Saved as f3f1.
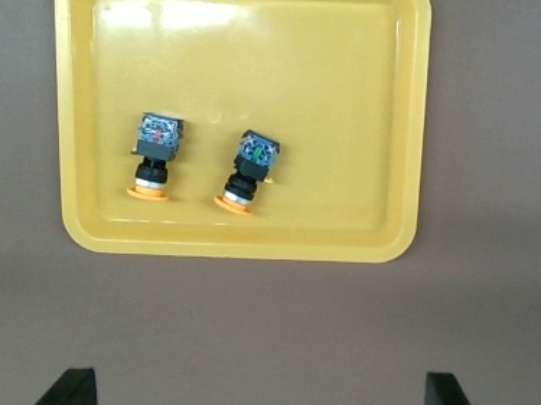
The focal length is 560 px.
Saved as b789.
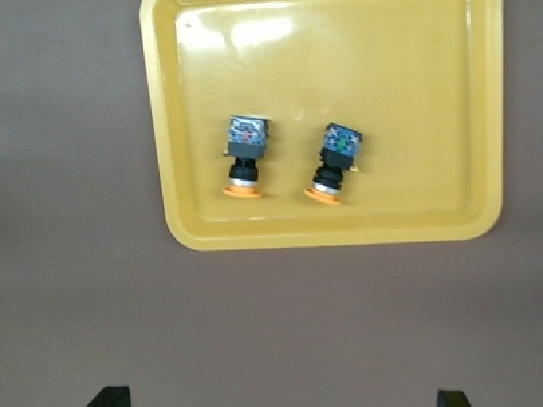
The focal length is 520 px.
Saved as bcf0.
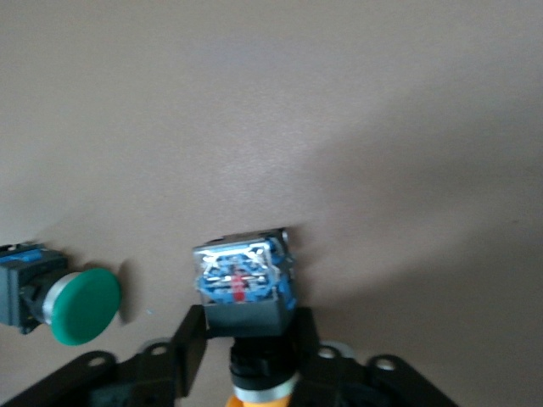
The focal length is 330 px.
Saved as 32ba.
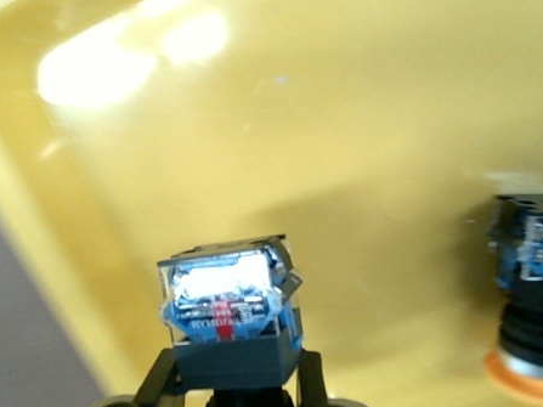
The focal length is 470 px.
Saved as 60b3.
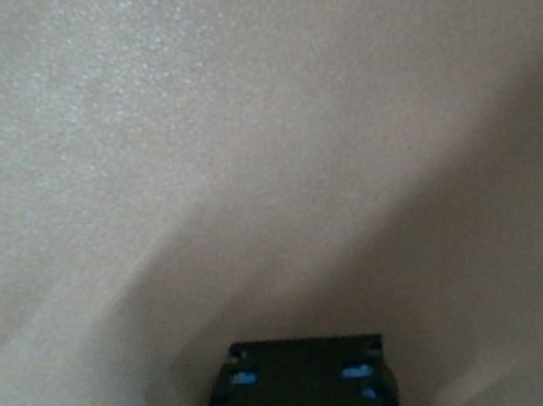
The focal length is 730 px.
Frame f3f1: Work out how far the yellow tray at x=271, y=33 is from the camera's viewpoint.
about 518mm
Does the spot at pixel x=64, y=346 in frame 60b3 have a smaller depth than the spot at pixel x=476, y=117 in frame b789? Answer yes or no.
yes
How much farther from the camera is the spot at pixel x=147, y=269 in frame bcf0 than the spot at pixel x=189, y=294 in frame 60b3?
26mm
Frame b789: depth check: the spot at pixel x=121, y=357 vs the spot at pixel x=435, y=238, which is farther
the spot at pixel x=121, y=357
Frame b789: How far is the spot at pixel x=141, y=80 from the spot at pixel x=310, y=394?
about 386mm
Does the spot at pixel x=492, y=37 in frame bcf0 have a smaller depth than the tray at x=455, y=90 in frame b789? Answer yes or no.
yes
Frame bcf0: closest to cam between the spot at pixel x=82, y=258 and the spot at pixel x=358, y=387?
the spot at pixel x=358, y=387
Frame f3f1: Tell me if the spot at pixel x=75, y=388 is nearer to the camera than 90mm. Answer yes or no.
no
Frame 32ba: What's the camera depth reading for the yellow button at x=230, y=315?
about 130mm
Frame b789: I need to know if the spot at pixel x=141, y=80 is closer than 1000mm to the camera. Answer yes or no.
yes
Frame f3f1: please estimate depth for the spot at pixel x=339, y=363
about 579mm
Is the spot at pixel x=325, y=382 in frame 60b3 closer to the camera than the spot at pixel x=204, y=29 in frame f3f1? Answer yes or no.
yes
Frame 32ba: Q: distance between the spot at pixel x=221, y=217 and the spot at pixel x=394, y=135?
about 77mm
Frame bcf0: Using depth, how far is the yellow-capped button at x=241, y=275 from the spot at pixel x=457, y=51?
about 121mm
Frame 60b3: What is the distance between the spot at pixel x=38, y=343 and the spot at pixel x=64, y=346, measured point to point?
about 6mm
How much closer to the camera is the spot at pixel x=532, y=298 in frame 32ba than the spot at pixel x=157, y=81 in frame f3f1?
366mm
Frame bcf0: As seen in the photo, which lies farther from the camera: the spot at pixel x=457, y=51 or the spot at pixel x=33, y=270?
the spot at pixel x=33, y=270
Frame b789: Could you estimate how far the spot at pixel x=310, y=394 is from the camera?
about 582mm
